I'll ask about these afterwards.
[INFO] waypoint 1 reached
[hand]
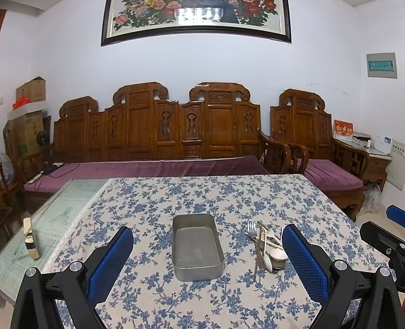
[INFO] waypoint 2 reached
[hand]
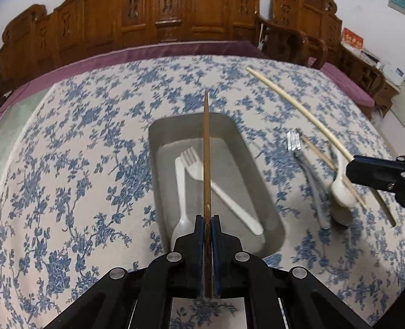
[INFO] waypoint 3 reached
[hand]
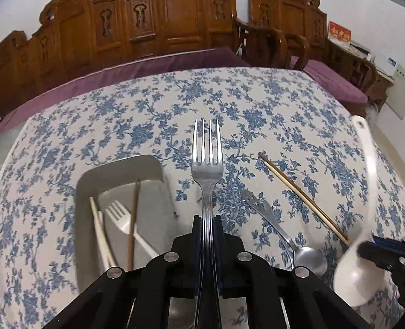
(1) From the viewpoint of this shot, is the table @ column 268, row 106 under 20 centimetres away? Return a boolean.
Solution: false
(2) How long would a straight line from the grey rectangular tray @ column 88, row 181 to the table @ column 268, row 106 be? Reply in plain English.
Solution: The estimated distance from the table @ column 268, row 106 to the grey rectangular tray @ column 88, row 181 is 40 centimetres.
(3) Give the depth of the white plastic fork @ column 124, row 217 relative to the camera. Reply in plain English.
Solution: As far as I can tell, the white plastic fork @ column 124, row 217 is 22 centimetres from the camera.
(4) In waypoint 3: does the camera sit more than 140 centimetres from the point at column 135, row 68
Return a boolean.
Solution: false
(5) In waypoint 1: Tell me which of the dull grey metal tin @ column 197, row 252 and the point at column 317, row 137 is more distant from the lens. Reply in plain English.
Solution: Comparing the dull grey metal tin @ column 197, row 252 with the point at column 317, row 137, the object at greater depth is the point at column 317, row 137.
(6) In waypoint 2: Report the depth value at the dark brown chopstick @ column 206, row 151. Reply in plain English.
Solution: The camera depth at the dark brown chopstick @ column 206, row 151 is 17 centimetres.
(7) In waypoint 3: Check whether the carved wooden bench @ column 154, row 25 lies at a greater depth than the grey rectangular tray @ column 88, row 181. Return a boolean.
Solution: true
